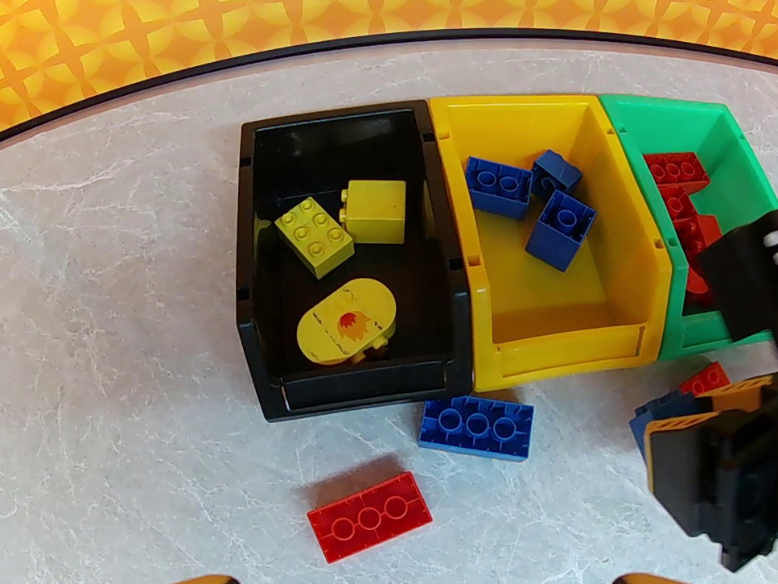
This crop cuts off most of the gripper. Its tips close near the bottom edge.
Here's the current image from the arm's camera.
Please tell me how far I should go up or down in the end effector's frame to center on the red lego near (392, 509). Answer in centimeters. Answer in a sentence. The up/down move of the end effector in its own frame that lines it up with the red lego near (392, 509) is 14.1 centimeters down.
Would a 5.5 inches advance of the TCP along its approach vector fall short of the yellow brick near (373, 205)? Yes.
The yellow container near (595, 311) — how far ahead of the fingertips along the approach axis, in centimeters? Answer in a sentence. For the fingertips to be even with the yellow container near (595, 311), the arm must advance 25.5 centimeters.
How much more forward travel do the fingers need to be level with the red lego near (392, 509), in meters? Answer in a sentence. The forward distance from the fingertips along the gripper's pointing direction to the red lego near (392, 509) is 0.153 meters.
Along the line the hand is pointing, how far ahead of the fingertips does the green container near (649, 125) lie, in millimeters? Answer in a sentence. The gripper's remaining advance to be level with the green container near (649, 125) is 316 millimeters.
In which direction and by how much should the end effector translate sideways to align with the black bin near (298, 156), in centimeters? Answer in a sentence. For the fingers to line up with the black bin near (298, 156), the hand should shift 5.8 centimeters left.
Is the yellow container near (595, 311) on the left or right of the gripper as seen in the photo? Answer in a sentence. To reach the yellow container near (595, 311), the hand has to go right.
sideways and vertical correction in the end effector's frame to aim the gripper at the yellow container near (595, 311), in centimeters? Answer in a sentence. The sideways and vertical offset from the gripper's axis to the yellow container near (595, 311) is 14.2 centimeters right and 6.8 centimeters down.
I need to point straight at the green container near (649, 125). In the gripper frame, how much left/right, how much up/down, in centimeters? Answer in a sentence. Aligning the claw with the green container near (649, 125) in the gripper's own frame takes 19.7 centimeters right and 5.7 centimeters up.
